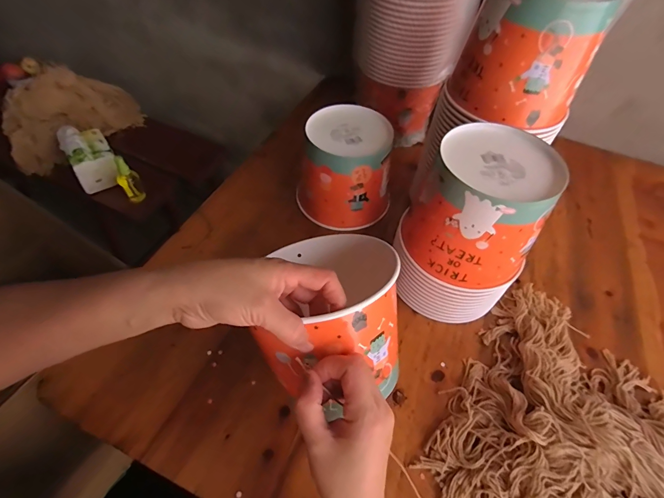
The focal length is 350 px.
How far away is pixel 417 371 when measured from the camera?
44.8 cm

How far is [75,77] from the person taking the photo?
95.7 centimetres

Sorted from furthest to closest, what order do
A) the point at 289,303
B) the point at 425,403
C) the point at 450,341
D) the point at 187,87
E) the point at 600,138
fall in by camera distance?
the point at 187,87, the point at 600,138, the point at 450,341, the point at 425,403, the point at 289,303

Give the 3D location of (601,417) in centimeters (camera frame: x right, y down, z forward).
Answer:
(28.8, 18.0, 37.9)

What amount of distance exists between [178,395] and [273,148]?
44.7 centimetres

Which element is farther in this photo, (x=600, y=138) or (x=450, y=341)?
(x=600, y=138)

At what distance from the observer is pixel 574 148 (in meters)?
0.749

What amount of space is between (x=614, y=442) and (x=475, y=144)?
33.4 cm

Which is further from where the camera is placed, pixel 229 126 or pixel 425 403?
pixel 229 126

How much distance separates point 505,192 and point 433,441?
280 millimetres

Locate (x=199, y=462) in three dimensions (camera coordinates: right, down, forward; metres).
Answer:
(-0.141, 0.227, 0.377)

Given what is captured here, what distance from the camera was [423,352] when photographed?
1.518ft

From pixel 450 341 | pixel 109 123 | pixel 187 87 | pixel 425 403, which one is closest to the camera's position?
pixel 425 403

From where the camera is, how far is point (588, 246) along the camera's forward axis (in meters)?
0.596

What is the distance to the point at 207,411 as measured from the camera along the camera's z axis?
0.408 m

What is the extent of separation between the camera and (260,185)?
2.014 feet

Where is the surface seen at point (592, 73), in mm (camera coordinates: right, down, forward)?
(499, -336, 679)

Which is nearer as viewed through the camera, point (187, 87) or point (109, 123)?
point (109, 123)

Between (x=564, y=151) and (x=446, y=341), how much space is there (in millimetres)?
549

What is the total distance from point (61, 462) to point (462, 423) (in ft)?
1.992

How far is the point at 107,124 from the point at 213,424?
97.9cm

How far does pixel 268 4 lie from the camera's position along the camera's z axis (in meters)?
0.911

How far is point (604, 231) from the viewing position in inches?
24.22
